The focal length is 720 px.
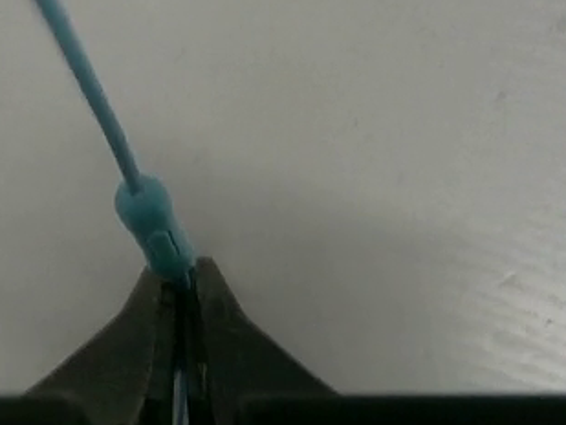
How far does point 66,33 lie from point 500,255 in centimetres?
10.8

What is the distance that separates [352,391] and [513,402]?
11.3cm

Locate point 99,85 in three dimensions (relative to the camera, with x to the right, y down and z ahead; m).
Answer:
(-0.043, -0.030, 0.164)

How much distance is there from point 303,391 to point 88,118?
0.10 meters

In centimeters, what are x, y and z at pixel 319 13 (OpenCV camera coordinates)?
(0.8, -4.4, 16.0)

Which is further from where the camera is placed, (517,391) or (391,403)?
(517,391)

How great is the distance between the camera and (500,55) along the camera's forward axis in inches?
6.02

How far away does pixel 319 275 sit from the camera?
0.495 ft

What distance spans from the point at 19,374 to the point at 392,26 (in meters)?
0.11

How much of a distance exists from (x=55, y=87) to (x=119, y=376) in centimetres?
10.1

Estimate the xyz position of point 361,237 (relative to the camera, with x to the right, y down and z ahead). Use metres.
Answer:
(0.016, 0.005, 0.151)

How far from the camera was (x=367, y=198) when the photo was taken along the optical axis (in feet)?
0.50

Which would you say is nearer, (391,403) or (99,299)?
(391,403)

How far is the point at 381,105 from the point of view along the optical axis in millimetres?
155

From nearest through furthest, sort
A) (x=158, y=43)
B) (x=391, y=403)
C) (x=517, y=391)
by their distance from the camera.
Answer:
(x=391, y=403) → (x=517, y=391) → (x=158, y=43)

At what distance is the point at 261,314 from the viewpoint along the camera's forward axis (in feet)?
0.50

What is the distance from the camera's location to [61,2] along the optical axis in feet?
0.56

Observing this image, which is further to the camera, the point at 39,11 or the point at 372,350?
the point at 39,11

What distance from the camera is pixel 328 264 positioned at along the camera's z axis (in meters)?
0.15

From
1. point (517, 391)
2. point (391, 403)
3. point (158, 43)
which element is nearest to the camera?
point (391, 403)

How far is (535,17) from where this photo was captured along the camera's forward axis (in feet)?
0.50

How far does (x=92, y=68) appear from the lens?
166mm
